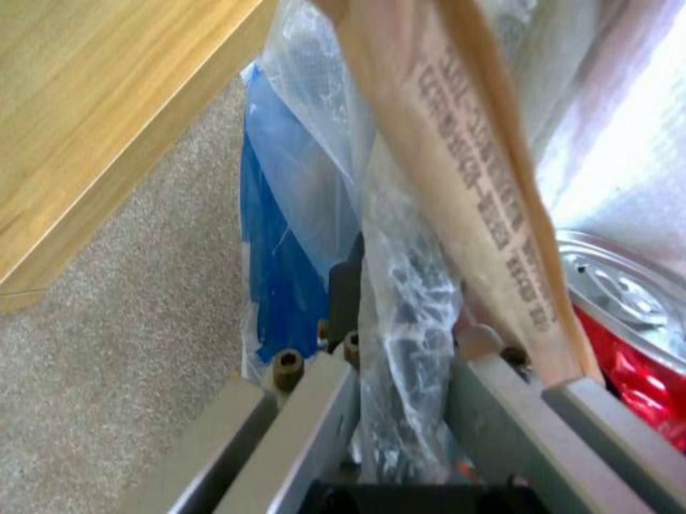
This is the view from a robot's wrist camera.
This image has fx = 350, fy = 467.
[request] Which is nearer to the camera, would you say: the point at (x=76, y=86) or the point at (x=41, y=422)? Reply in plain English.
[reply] The point at (x=76, y=86), I think.
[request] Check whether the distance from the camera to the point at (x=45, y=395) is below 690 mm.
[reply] Yes.
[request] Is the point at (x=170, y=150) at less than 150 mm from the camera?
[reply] No.
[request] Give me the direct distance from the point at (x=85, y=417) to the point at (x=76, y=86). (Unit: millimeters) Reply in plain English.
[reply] Straight line: 250 mm.
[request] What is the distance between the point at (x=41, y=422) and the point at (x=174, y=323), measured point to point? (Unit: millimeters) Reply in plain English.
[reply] 145 mm
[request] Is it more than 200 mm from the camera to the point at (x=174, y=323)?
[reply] Yes.
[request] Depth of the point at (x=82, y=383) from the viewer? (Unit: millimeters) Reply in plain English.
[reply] Somewhere near 360 mm.
